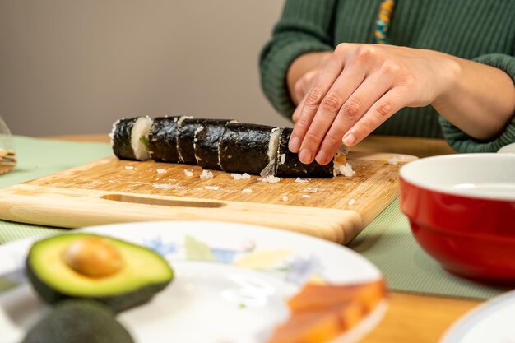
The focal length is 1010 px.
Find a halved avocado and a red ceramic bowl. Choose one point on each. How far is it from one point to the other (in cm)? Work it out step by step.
Halved avocado: at (95, 271), depth: about 61.7 cm
Red ceramic bowl: at (465, 213), depth: about 67.0 cm
Difference across the image: about 23.9 cm
Depth difference = 67.0 - 61.7 = 5.3 cm
Distance = sqrt(difference across the image^2 + depth difference^2) = sqrt(23.9^2 + 5.3^2) = 24.5 cm
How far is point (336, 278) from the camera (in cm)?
61.7
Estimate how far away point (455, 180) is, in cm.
75.6
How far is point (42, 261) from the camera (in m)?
0.623
